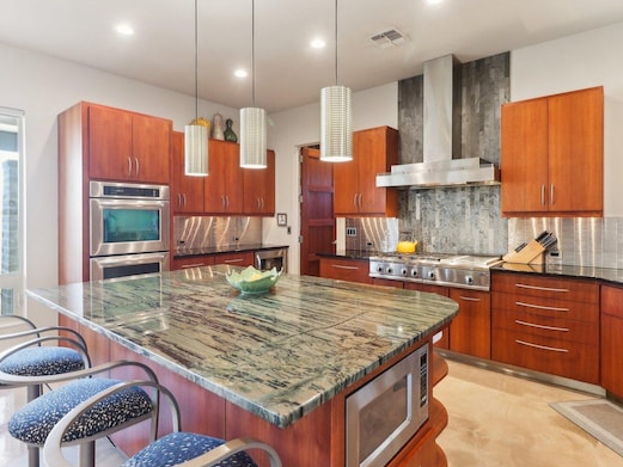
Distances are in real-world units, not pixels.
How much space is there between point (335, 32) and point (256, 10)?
2.14 ft

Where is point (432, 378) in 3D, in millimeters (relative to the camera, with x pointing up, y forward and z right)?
(-648, 1579, 545)

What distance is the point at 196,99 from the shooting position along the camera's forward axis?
488 cm

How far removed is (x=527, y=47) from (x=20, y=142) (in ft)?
16.4

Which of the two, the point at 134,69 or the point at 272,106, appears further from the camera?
the point at 272,106

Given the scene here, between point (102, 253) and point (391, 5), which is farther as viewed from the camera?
point (102, 253)

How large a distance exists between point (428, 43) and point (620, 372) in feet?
10.0

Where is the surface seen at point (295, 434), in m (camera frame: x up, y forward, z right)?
(-0.64, 1.15, -0.04)

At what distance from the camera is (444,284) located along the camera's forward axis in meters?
3.20

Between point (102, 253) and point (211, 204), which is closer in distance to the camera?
point (102, 253)

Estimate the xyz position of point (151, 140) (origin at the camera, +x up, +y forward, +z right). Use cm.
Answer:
(98, 387, -167)

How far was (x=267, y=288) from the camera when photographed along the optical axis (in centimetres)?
208

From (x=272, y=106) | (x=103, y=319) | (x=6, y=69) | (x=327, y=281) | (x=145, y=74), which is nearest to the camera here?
(x=103, y=319)

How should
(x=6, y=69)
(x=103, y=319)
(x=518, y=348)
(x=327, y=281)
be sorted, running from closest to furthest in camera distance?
1. (x=103, y=319)
2. (x=327, y=281)
3. (x=518, y=348)
4. (x=6, y=69)

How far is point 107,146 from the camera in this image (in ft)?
11.7

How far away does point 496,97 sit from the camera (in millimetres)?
3459

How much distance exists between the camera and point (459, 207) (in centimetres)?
376

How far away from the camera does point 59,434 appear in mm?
931

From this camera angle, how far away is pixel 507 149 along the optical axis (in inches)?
123

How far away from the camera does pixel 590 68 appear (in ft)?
9.67

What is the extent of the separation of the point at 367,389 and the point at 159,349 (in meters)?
0.70

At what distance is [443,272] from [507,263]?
0.61 meters

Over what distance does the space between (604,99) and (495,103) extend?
0.89 m
